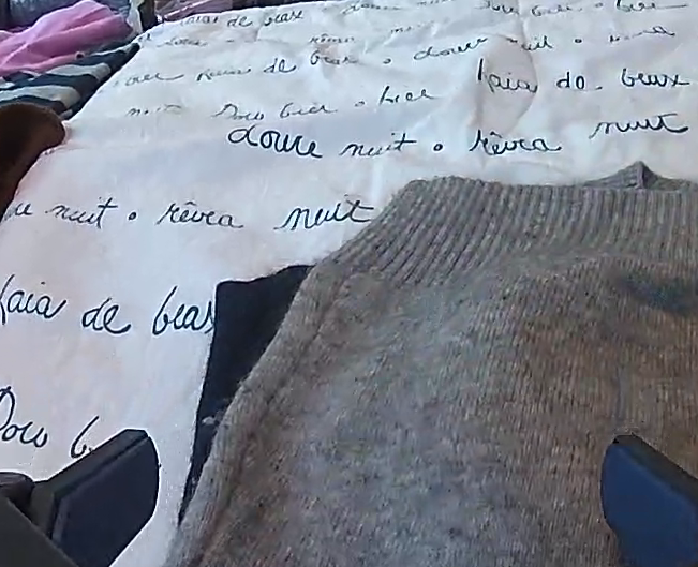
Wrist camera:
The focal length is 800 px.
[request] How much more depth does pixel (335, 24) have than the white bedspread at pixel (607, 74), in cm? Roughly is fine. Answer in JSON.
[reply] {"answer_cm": 18}
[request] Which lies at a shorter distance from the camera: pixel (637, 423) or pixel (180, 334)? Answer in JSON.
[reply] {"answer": "pixel (637, 423)"}
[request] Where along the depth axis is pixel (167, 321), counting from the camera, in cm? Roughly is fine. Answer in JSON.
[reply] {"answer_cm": 31}
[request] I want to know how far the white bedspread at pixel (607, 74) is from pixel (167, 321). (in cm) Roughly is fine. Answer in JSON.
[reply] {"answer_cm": 27}
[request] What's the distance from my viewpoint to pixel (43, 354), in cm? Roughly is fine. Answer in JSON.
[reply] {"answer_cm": 30}
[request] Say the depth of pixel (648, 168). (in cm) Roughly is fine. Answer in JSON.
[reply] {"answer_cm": 31}
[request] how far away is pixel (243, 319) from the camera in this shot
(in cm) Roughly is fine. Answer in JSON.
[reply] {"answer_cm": 27}
